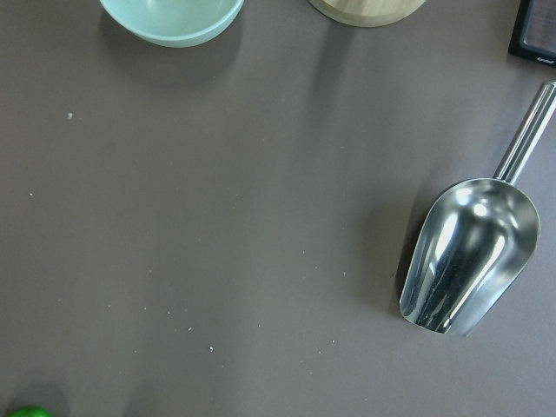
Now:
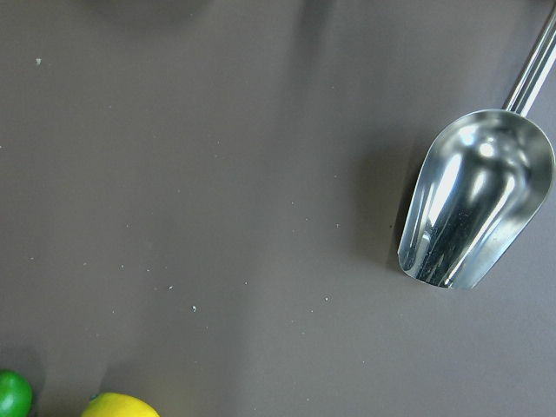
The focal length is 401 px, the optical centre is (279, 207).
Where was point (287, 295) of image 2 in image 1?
[298, 337]
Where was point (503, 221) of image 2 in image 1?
[494, 274]
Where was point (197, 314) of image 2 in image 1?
[214, 354]
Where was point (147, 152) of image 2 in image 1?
[170, 202]
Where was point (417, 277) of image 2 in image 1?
[416, 322]
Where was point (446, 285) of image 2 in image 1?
[442, 330]
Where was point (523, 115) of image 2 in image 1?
[512, 184]
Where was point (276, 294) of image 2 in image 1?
[287, 336]
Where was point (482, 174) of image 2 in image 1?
[476, 230]
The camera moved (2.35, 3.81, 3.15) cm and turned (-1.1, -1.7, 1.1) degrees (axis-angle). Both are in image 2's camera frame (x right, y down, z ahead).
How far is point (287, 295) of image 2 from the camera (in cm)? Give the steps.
Match in image 1: (298, 337)
Lens distortion: small
Without the rotation = (298, 337) rotated by (1.1, 1.7, -1.1) degrees = (312, 328)
Parallax in y = 328 - 295 = 33 px
Pixels from centre = 328 - 207 = 121 px
Depth = (focal length * move down - pixels from centre * move ahead) / parallax = (401 * 3.81 - 121 * 3.15) / 33 = (1527.81 - 381.15) / 33 = 1146.66 / 33 = 34.7 cm
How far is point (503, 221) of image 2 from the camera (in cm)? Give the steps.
Match in image 1: (494, 274)
Lens distortion: small
Without the rotation = (494, 274) rotated by (1.1, 1.7, -1.1) degrees = (510, 263)
Parallax in y = 263 - 221 = 42 px
Pixels from centre = 263 - 207 = 56 px
Depth = (focal length * move down - pixels from centre * move ahead) / parallax = (401 * 3.81 - 56 * 3.15) / 42 = (1527.81 - 176.4) / 42 = 1351.41 / 42 = 32.2 cm
